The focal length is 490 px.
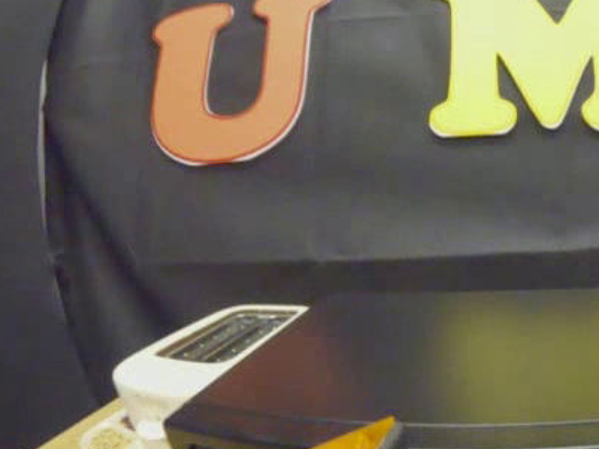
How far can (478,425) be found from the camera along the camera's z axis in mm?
164

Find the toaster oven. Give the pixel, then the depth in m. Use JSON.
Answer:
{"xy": [519, 373], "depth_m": 0.205}

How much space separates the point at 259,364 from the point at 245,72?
1.864 ft

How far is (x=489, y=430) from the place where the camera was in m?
0.160

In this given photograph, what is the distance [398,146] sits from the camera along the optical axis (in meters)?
0.625

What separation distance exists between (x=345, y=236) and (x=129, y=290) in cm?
40.4

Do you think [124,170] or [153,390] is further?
[124,170]

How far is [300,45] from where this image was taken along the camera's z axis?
2.253 ft

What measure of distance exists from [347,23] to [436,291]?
1.489ft

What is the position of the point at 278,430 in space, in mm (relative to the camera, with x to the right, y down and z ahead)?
(-16, 95, 189)

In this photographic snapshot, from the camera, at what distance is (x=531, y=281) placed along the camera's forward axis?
0.553 metres

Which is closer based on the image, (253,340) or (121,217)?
(253,340)

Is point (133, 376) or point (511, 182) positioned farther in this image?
point (511, 182)

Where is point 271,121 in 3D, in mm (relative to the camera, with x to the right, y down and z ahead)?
(-49, -163, 692)

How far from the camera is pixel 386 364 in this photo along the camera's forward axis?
245mm

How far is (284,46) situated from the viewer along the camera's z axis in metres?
0.696

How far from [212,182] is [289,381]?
0.522 metres

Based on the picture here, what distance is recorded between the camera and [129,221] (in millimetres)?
781
